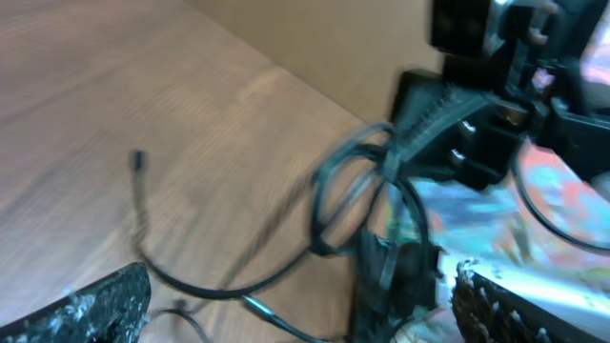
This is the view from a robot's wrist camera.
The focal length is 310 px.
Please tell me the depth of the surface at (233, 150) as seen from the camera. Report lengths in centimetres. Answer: It's roughly 59.2 centimetres from the lens.
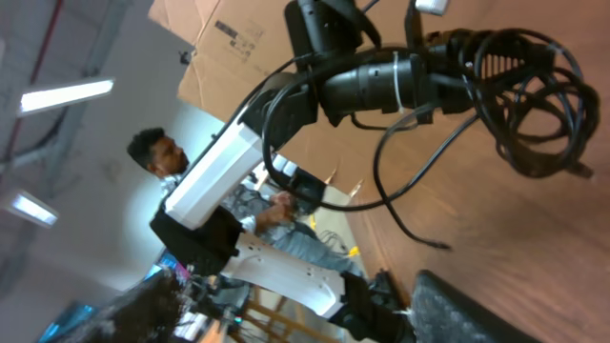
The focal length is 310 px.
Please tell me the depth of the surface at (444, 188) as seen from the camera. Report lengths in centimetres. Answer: It's roughly 70.5 centimetres from the lens.
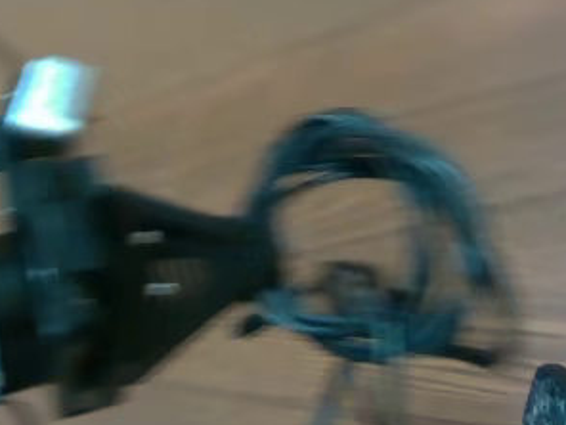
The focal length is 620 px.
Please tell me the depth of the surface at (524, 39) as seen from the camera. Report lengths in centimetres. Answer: It's roughly 56.8 centimetres from the lens.
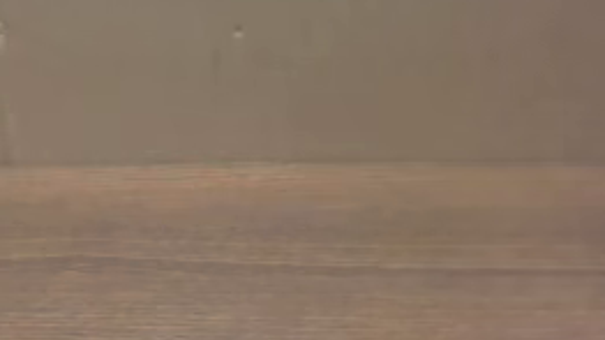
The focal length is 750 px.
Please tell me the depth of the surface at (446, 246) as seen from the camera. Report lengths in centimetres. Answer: It's roughly 52.1 centimetres from the lens.
